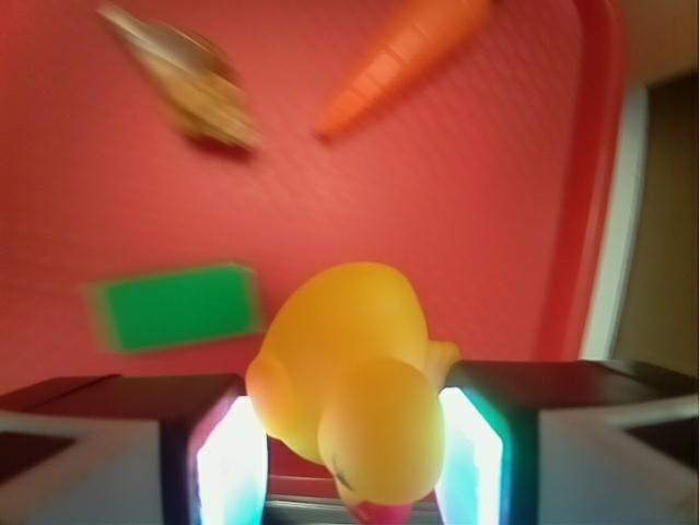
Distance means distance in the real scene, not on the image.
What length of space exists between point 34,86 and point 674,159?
32.6cm

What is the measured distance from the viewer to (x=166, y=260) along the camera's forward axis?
155mm

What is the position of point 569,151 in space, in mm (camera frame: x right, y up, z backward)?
(126, 62, -184)

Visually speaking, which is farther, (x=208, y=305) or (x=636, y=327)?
(x=636, y=327)

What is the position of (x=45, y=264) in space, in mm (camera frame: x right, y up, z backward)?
(-124, 2, -147)

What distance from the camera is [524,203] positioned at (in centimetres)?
18.2

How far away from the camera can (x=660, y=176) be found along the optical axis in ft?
0.626

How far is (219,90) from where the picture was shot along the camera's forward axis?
134 mm

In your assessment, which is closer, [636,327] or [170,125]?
[170,125]

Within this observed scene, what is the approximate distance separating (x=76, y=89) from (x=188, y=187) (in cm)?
6.3

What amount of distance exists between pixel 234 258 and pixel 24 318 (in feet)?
0.316

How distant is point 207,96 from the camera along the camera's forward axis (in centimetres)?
13.3

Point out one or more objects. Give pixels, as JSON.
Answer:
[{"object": "yellow duck", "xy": [345, 362]}]

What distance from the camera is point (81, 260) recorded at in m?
0.150

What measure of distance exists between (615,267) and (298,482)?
210mm

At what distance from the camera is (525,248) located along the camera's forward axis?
0.185m

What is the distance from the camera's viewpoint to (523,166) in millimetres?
179
